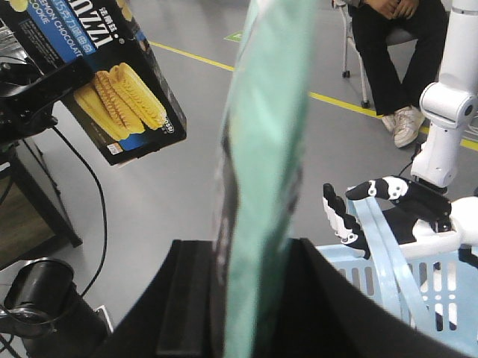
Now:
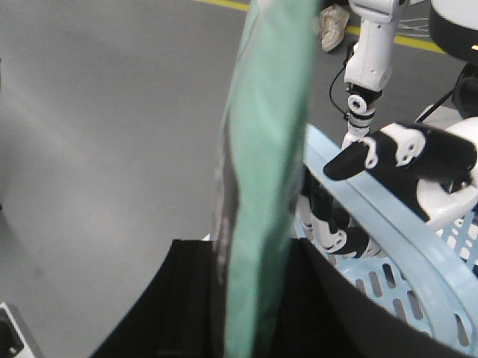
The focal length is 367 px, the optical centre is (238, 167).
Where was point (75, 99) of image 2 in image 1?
[162, 157]
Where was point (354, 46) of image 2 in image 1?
[422, 144]
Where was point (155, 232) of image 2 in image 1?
hidden
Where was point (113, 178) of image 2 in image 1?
[182, 231]
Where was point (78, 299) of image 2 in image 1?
hidden
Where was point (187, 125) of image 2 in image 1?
hidden
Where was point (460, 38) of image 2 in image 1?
out of view
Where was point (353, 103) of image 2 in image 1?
hidden
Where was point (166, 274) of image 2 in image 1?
on the gripper
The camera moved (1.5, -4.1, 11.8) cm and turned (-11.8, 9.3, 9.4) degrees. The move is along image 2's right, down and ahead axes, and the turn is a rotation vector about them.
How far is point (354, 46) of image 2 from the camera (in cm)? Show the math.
Match in image 1: (422, 144)
Lens distortion: small
With the camera's turn undone = (422, 144) rotated by (11.8, -9.3, -9.4) degrees = (346, 45)
Shift in x = 346 − 354 = -8 px, too small to triangulate
Depth ≈ 79.7 cm
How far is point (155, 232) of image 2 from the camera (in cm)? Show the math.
Match in image 1: hidden, so can't triangulate
Depth ≈ 141.6 cm
